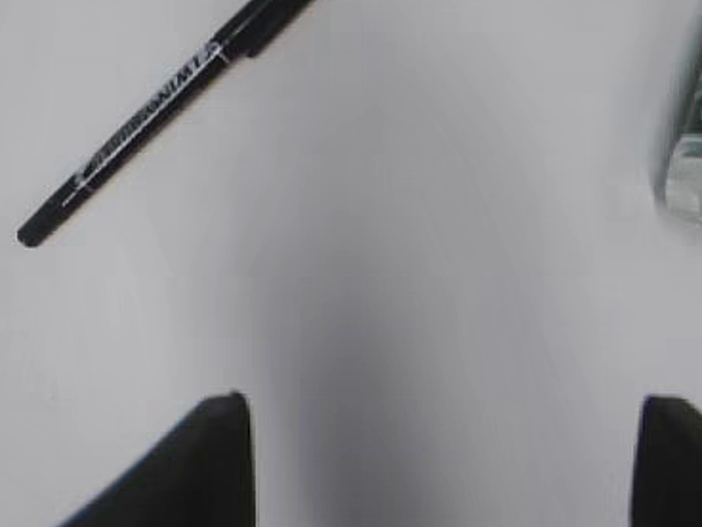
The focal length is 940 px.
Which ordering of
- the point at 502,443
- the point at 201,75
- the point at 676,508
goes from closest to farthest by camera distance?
the point at 676,508 → the point at 201,75 → the point at 502,443

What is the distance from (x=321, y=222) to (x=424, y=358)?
6.3 centimetres

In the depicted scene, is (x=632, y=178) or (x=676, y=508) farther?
(x=632, y=178)

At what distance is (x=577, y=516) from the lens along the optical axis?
1.172 ft

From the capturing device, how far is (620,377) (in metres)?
0.354

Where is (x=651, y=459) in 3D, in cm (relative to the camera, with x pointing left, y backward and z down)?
(-3.5, -10.9, 2.3)

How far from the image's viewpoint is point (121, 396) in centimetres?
34.0

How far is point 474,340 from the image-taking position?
34.8cm

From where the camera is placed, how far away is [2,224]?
33.1 centimetres

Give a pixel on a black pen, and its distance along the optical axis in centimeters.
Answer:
(174, 98), 32.4 centimeters

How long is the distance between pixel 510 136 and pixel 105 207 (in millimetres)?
146

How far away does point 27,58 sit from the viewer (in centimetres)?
32.6

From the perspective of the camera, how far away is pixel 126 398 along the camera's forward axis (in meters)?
0.340

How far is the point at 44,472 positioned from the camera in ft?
1.116

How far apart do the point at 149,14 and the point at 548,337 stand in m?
0.185

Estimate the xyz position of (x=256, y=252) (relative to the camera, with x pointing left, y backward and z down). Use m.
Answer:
(0.034, -0.339, -0.004)

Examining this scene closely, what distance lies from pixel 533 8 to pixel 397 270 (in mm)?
109

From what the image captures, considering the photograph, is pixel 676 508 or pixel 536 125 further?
pixel 536 125
